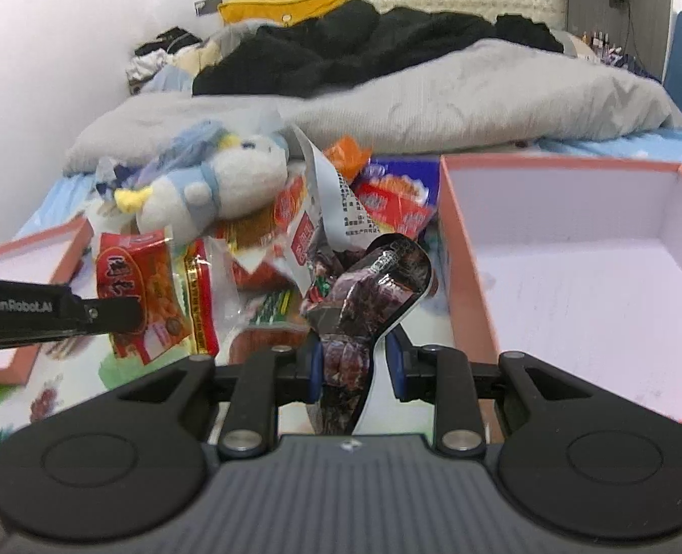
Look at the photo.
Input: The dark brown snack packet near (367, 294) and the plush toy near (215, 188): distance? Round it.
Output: 15 inches
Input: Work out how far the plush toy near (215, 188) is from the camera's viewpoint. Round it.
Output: 18 inches
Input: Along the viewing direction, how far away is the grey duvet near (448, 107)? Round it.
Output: 22 inches
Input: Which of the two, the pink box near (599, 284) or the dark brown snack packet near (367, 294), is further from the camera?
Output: the pink box
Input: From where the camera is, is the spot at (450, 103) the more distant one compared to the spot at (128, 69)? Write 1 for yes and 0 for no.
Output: 0
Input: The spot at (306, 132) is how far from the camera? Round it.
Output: 23 inches
